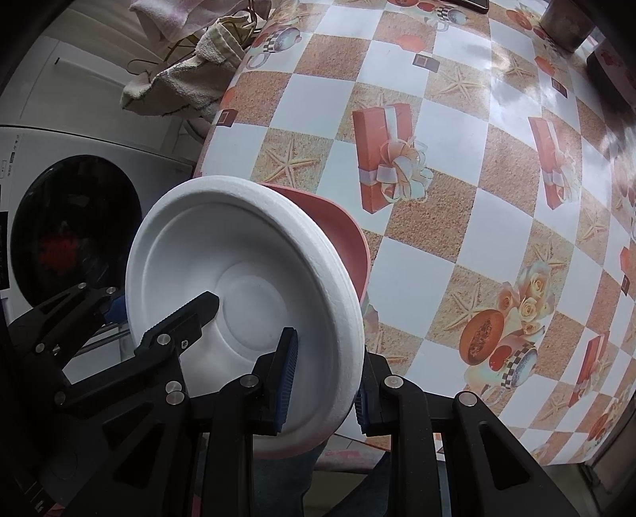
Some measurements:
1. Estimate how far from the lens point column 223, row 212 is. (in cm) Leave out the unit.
10.2
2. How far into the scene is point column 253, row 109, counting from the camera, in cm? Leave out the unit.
19.2
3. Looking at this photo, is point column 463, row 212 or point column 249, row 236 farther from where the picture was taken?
point column 463, row 212
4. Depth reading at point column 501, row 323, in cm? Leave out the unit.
16.6
